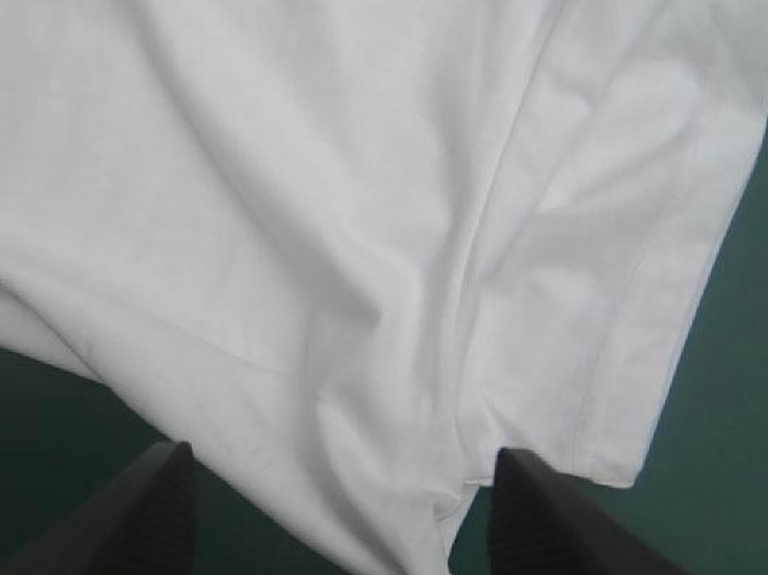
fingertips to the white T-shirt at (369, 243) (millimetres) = 145
